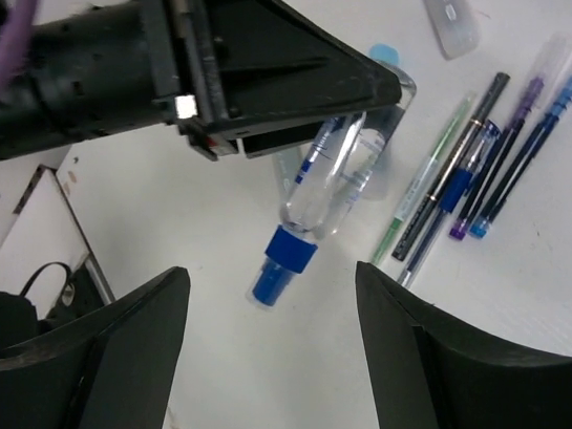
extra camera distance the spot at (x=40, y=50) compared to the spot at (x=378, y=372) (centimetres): 7
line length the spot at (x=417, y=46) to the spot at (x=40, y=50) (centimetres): 25
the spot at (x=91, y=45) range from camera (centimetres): 18
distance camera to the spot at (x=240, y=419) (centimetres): 34
